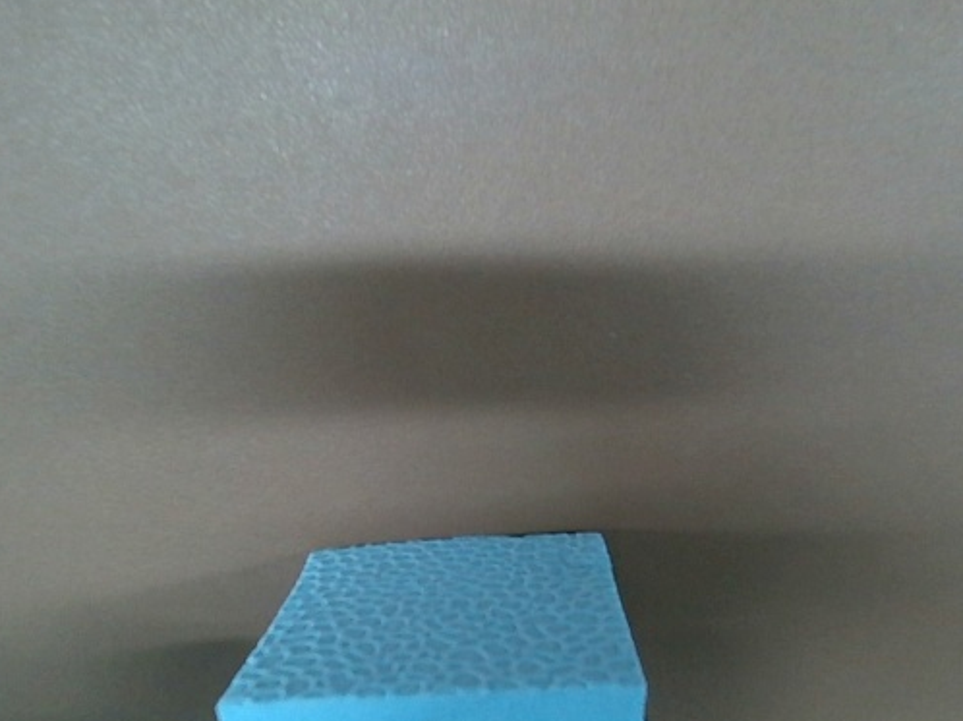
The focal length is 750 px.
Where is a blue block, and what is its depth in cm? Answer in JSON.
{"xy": [463, 662], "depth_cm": 10.9}
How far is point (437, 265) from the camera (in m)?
0.141
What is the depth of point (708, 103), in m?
0.136
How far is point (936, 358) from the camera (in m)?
0.158
